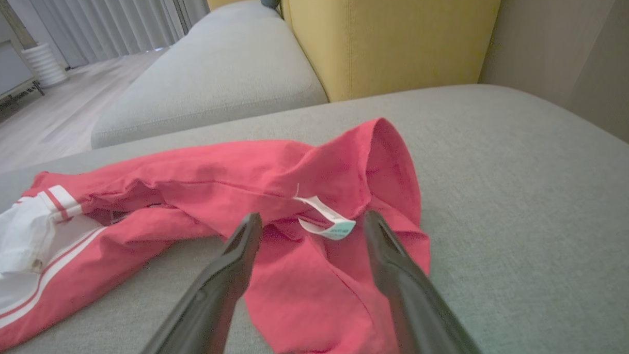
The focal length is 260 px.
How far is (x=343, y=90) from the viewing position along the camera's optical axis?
21.78 inches

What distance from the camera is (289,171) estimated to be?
15.3cm

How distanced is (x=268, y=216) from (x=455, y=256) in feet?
0.433

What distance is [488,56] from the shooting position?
20.97 inches

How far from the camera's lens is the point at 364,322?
12.6 centimetres

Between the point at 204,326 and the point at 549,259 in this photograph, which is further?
the point at 549,259

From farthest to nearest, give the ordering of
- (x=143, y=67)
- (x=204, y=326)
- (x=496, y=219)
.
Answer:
(x=143, y=67) > (x=496, y=219) > (x=204, y=326)

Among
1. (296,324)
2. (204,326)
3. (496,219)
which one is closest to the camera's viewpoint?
(204,326)

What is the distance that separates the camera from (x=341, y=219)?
5.78 inches

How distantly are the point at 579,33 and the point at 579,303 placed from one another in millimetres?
429

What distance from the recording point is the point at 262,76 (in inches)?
24.02

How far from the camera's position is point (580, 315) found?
0.137 metres

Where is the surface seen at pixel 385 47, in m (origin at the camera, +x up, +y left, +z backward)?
(0.232, -0.128, -0.480)

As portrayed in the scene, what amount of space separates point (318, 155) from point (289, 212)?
0.040 m

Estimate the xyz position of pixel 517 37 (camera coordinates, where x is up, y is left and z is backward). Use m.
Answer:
(0.249, -0.363, -0.468)

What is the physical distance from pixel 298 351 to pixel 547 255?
17.8 centimetres

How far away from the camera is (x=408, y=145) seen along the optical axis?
0.914 ft

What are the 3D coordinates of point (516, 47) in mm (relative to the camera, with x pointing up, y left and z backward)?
(235, -365, -475)

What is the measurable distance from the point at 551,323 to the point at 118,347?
0.868 ft

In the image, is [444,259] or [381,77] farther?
[381,77]

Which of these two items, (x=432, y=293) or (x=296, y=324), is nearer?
(x=432, y=293)

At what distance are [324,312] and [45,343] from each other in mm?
195

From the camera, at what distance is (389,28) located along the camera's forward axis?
1.514 feet
